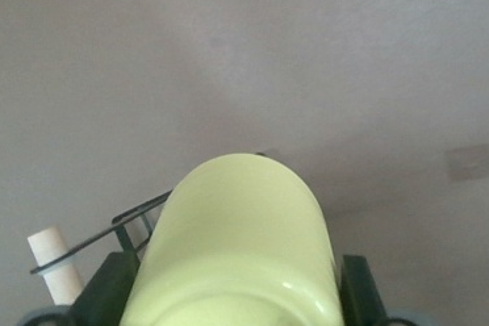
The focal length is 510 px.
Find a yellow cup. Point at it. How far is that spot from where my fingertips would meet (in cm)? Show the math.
Where the fingertips would meet: pixel (240, 277), depth ≈ 16.4 cm
Yellow cup: pixel (234, 321), depth ≈ 12.0 cm
Ahead = object depth − fingertip depth = 12.0 − 16.4 = -4.4 cm
Right of the fingertips ≈ 0.1 cm
Down from the fingertips ≈ -0.5 cm
Total distance = √(ahead² + right² + down²) = √((-4.4)² + 0.1² + (-0.5)²) = 4.4 cm
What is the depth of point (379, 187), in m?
0.36
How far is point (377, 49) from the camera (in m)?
0.36
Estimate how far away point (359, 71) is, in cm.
36.5
